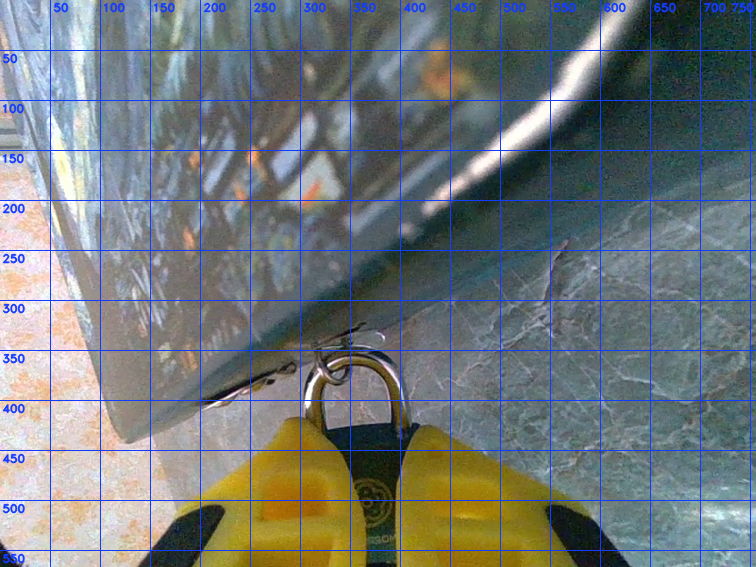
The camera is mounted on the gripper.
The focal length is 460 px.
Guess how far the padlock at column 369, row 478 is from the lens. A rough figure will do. Somewhere near 3 inches.
